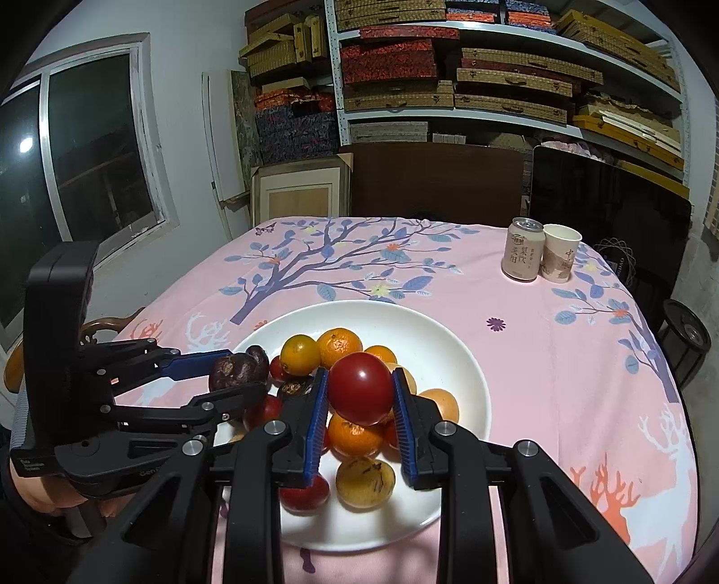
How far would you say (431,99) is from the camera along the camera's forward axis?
0.955 metres

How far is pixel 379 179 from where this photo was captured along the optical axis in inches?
49.32

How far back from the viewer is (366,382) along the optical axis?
0.340 ft

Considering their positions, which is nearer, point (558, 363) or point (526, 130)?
point (558, 363)

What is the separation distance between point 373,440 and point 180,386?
243 mm

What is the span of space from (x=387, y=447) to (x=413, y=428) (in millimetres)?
148

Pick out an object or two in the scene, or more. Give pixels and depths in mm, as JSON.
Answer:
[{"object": "paper cup", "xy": [560, 253], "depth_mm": 349}, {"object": "drink can", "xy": [521, 255], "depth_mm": 372}, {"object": "red tomato", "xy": [361, 387], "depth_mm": 103}]

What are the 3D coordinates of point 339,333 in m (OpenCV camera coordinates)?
(-0.021, 0.026, 0.264)

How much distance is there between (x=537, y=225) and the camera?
0.366m

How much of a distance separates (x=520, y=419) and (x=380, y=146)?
4.274ft

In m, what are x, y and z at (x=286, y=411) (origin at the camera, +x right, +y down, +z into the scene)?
(-0.026, 0.036, 0.088)

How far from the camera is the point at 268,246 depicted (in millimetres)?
574

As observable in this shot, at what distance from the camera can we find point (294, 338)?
9.59 inches

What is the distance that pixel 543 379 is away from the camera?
0.796 feet

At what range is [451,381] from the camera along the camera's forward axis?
243 millimetres

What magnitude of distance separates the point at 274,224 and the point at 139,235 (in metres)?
0.956

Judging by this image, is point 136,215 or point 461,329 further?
point 136,215

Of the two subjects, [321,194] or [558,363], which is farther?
[321,194]
